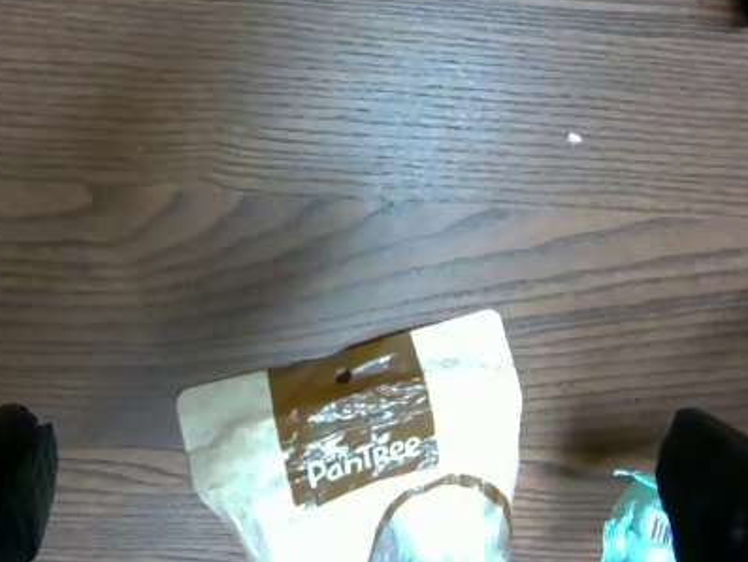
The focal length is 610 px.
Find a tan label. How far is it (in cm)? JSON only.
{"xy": [353, 395], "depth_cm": 27.4}
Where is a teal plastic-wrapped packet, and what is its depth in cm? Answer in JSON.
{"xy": [637, 534], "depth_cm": 28.1}
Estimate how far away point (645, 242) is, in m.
0.291
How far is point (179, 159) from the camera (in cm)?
26.8
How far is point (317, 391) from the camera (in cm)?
27.6
